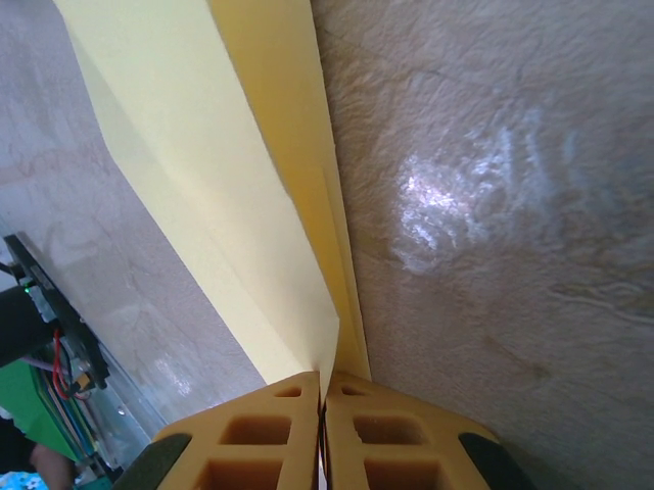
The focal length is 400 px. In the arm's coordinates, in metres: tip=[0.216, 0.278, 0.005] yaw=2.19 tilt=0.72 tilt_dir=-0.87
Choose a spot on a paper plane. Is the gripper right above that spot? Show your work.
Paper plane: pixel (235, 175)
Spot straight below the gripper: (328, 386)
Gap right in the image ≈ -0.024 m
Gap up in the image ≈ 0.047 m
Image right, in the arm's axes = (cos(yaw), sin(yaw)) = (cos(2.19), sin(2.19)) = (-0.580, 0.814)
Image up, in the arm's axes = (-sin(yaw), cos(yaw)) = (-0.814, -0.580)
Move = gap right × image right + gap up × image up = -0.024 × (-0.580, 0.814) + 0.047 × (-0.814, -0.580) = (-0.024, -0.047) m
Target = tip + move = (0.216, 0.278) + (-0.024, -0.047) = (0.192, 0.231) m
Distance to move = √((-0.024)² + (-0.047)²) = 0.053 m
Lined up (within 0.02 m)? 0.053 ≥ 0.02, so no
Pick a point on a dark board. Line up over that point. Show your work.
Dark board: pixel (54, 305)
Spot straight below the gripper: (328, 386)
Gap right in the image ≈ -0.317 m
Gap up in the image ≈ -0.143 m, ignoring height (the point only appears above the landing spot because of the viewpoint)
Image right, in the arm's axes = (cos(yaw), sin(yaw)) = (cos(2.19), sin(2.19)) = (-0.580, 0.814)
Image up, in the arm's axes = (-sin(yaw), cos(yaw)) = (-0.814, -0.580)
Move = gap right × image right + gap up × image up = -0.317 × (-0.580, 0.814) + (-0.143) × (-0.814, -0.580) = (0.300, -0.175) m
Target = tip + move = (0.216, 0.278) + (0.300, -0.175) = (0.516, 0.103) m
Distance to move = √(0.300² + (-0.175)²) = 0.347 m
Lined up before moving (within 0.02 m)? 0.347 ≥ 0.02, so no
